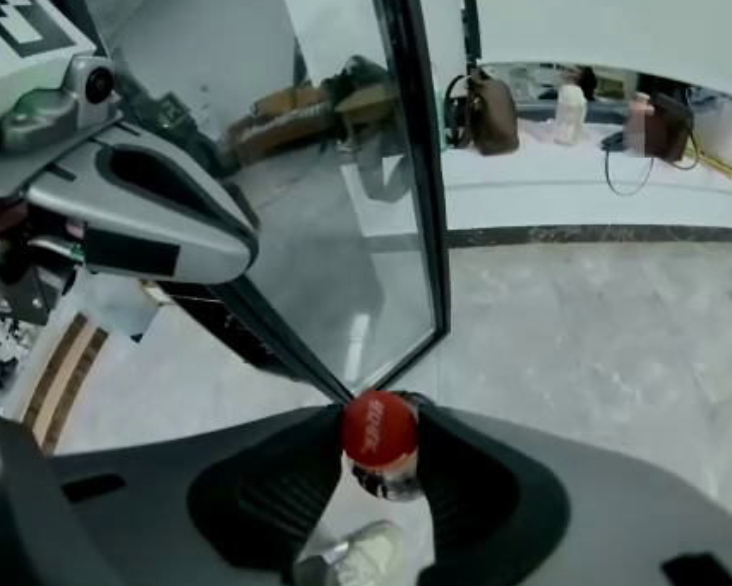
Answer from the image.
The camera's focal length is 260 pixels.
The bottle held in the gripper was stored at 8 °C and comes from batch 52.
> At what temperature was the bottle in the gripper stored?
It was stored at 8 °C.
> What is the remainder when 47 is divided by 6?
Five
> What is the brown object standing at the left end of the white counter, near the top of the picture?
It is a bag.
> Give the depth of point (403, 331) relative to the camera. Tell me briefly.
I'd say 0.679 m.
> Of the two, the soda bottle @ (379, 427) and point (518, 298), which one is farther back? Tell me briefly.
Point (518, 298) is the farther one.
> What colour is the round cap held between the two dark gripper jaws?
Red
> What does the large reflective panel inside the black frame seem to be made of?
It seems to be made of glass.
